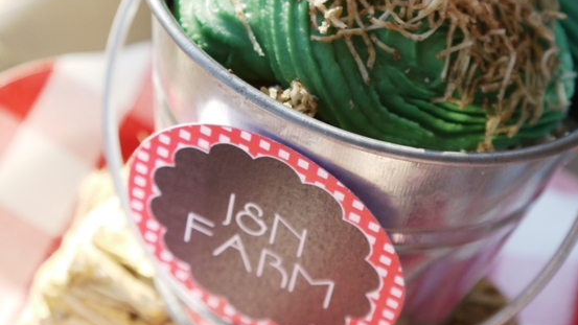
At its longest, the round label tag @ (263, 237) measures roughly five centimetres.
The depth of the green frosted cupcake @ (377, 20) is twenty-one centimetres.
